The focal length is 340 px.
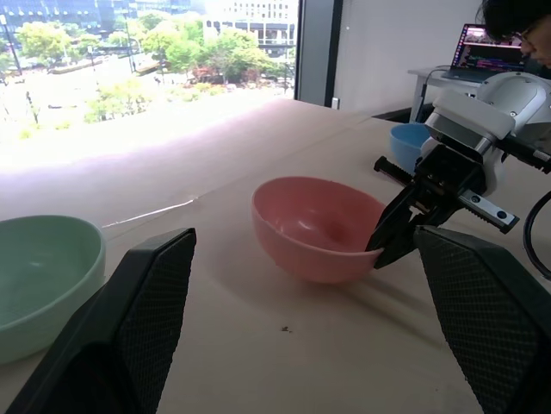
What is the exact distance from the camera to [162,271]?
0.075m

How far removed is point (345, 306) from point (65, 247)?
240 mm

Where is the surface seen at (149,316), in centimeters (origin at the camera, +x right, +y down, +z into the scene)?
(-2.5, 2.2, 6.8)

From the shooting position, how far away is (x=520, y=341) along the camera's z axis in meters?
0.061

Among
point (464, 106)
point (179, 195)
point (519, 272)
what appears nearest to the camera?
point (519, 272)

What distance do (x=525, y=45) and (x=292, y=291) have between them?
60.1 cm

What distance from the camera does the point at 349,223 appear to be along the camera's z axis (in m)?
0.337

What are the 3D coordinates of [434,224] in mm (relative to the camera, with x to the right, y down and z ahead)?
(117, 12, 251)

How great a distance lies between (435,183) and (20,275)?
33.2 centimetres

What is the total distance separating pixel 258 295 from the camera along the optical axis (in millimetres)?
282

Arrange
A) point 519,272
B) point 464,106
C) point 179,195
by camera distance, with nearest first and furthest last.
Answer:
point 519,272 < point 464,106 < point 179,195

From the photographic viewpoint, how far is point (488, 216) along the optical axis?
0.226 metres

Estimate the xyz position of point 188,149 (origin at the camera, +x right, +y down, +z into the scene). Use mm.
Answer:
(-147, -99, 575)

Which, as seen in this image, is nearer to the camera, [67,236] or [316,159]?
[67,236]

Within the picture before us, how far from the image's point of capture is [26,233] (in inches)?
11.10

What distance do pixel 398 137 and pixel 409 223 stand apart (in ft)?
1.001

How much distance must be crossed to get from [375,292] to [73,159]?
0.494 m

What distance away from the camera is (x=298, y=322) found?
260 mm

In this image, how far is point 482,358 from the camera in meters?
0.070

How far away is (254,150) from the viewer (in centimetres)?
58.2

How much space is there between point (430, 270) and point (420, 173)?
6.70 inches

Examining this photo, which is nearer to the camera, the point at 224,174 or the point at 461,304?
the point at 461,304

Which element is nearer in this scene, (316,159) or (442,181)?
(442,181)
